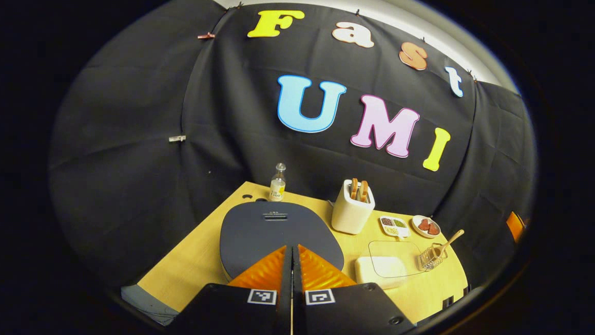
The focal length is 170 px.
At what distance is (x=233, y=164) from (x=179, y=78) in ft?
2.068

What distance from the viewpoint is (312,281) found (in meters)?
0.086

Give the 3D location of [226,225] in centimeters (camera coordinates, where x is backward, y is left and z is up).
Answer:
(-26.7, 13.2, -12.3)

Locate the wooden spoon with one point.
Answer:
(453, 238)

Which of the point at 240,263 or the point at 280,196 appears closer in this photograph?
the point at 240,263

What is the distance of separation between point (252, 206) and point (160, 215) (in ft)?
2.253

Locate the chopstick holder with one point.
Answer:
[429, 258]

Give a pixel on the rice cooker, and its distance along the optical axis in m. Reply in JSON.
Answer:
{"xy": [276, 235], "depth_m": 0.274}

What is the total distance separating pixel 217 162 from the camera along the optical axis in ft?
2.639

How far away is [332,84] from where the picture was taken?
671 mm

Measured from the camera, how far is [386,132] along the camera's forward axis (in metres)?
0.723

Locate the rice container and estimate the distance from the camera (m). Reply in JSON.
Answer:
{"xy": [385, 266], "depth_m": 0.390}

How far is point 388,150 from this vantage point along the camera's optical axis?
0.753 meters

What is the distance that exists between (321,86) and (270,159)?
473mm

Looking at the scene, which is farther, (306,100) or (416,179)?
(416,179)

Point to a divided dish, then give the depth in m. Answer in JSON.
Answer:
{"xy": [394, 225], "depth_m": 0.634}

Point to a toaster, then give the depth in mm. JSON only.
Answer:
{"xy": [352, 213], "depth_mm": 530}

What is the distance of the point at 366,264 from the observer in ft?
1.227

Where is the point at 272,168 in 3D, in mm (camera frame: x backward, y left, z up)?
(-813, 126, -4)

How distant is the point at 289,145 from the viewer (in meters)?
0.776

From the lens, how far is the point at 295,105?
715mm

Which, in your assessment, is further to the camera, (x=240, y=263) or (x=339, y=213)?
(x=339, y=213)

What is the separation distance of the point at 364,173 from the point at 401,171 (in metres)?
0.230
